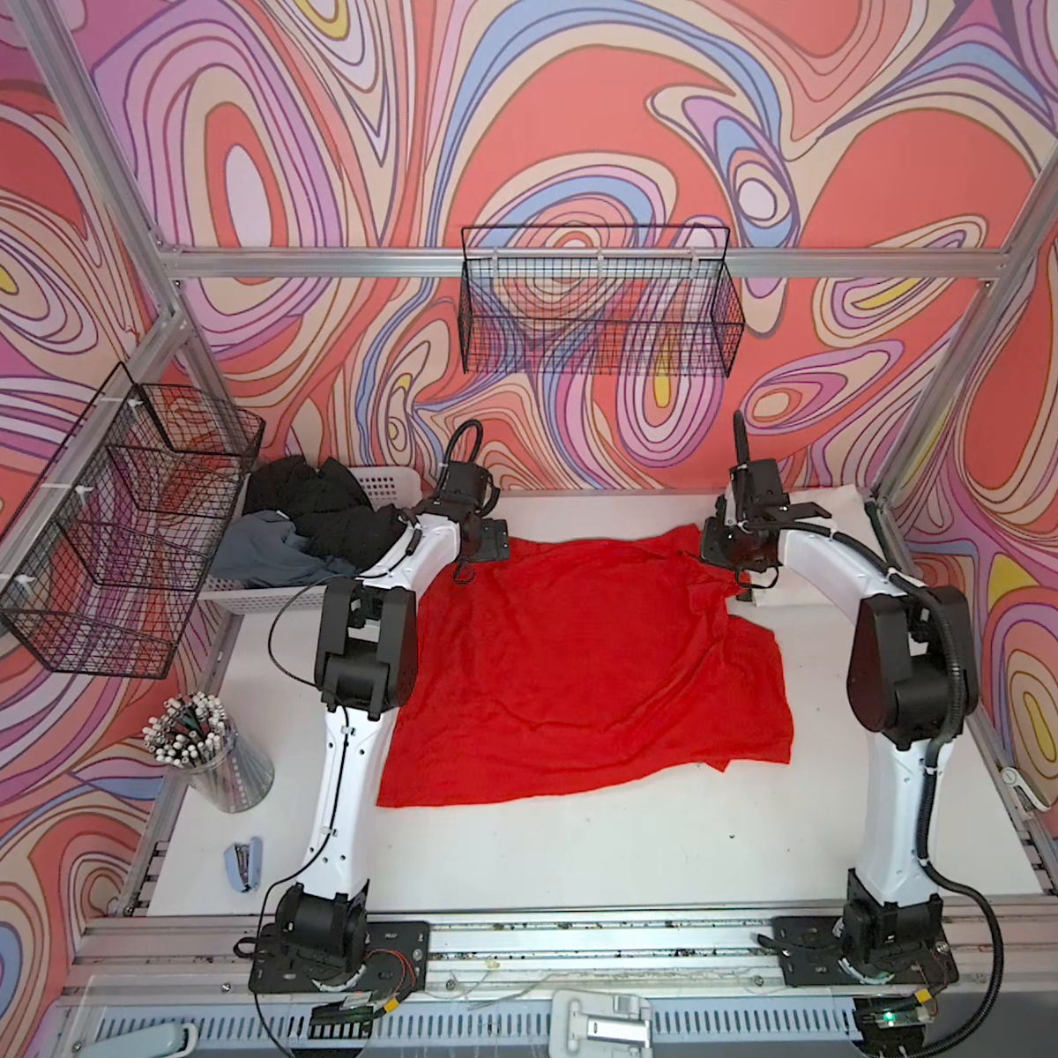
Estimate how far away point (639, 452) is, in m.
1.223
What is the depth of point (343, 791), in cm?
65.5
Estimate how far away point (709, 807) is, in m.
0.865
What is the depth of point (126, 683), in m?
0.866
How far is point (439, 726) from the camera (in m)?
0.938
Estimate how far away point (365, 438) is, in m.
1.190
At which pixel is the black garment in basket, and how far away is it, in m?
(332, 508), 1.079 m
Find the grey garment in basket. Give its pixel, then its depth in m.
(257, 550), 1.013 m
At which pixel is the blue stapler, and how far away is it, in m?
(245, 861), 0.799 m
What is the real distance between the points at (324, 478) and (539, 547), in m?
0.390
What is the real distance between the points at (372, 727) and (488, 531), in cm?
44.8
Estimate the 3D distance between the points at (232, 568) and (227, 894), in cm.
46.3
